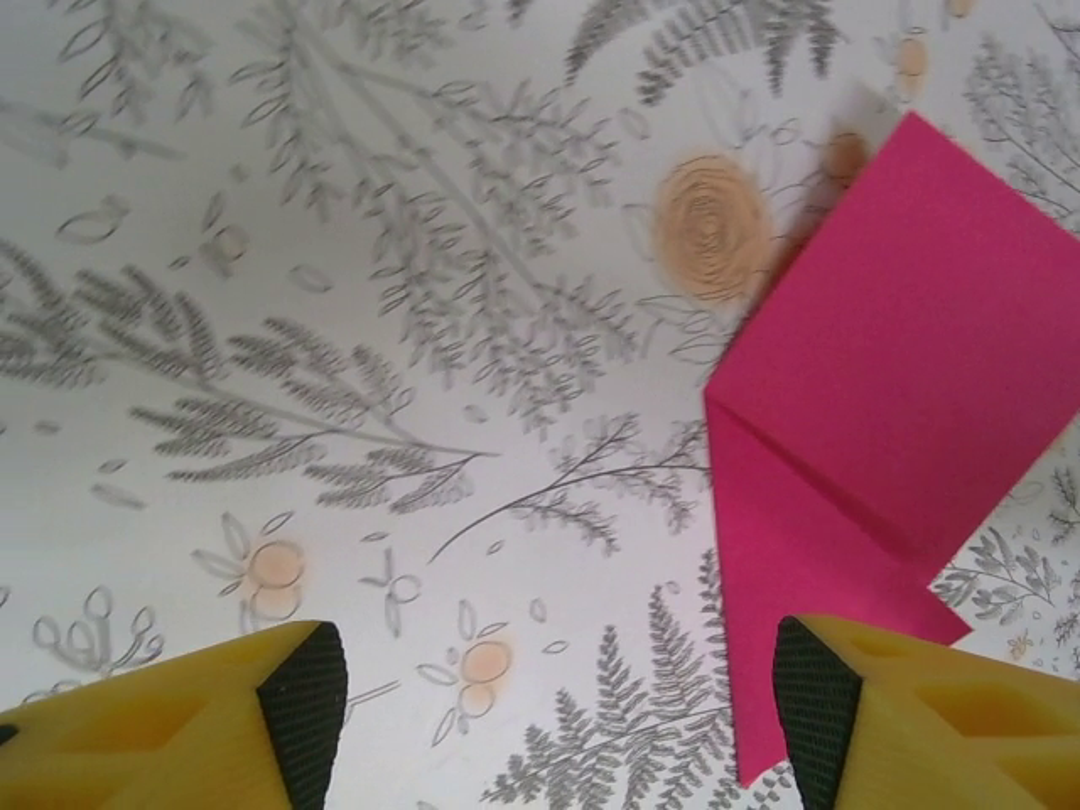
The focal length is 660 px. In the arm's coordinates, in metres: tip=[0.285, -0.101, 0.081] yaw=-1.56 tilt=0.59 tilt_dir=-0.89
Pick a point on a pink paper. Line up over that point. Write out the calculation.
Pink paper: pixel (890, 392)
Where the gripper would land: (420, 531)
Error right in the picture: about 0.133 m
Error up in the picture: about 0.028 m
Picture right, in the arm's axes = (cos(yaw), sin(yaw)) = (cos(-1.56), sin(-1.56)) = (0.011, -1.000)
Picture up, in the arm's axes = (-sin(yaw), cos(yaw)) = (1.000, 0.011)
Move = error right * picture right + error up * picture up = 0.133 * (0.011, -1.000) + 0.028 * (1.000, 0.011) = (0.029, -0.133) m
Target = tip + move = (0.285, -0.101) + (0.029, -0.133) = (0.314, -0.234) m
Length of the move = sqrt(0.029^2 + (-0.133)^2) = 0.136 m
Lined up already (within 0.02 m)? 0.136 >= 0.02, so no
